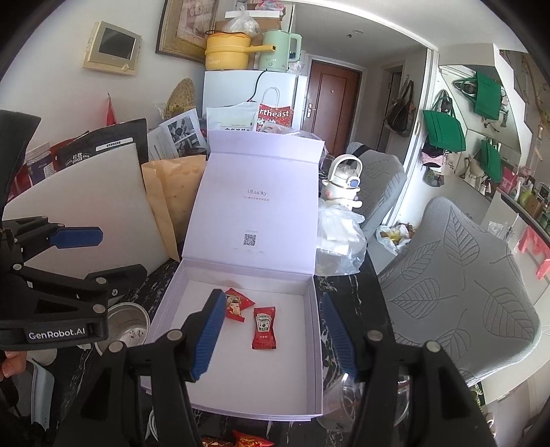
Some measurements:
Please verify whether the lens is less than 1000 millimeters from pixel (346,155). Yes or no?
Yes.
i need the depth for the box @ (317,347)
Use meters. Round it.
Around 0.24 meters.
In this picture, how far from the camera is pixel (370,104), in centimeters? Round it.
Around 264 centimeters.
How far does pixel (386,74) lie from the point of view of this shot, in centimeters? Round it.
Around 207 centimeters.
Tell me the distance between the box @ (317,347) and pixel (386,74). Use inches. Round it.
Around 138 inches.
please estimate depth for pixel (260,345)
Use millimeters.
Around 279 millimeters.
